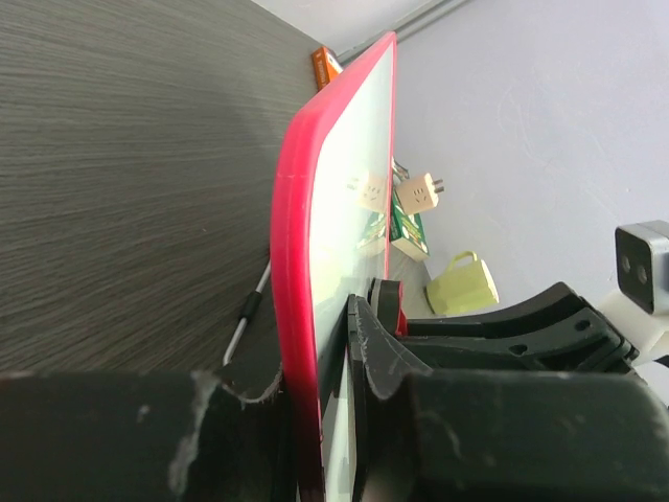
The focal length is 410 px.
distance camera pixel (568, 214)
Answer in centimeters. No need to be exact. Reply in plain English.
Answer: The estimated depth of pixel (568, 214) from the camera is 75 centimeters.
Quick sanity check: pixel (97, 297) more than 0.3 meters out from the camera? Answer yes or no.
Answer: no
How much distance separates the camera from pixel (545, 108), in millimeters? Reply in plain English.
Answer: From where the picture was taken, pixel (545, 108) is about 733 millimeters away.
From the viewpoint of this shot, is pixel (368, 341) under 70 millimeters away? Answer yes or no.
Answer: no
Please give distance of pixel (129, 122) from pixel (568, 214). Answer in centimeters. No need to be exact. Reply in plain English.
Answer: A straight line from pixel (129, 122) to pixel (568, 214) would be 75 centimeters long.
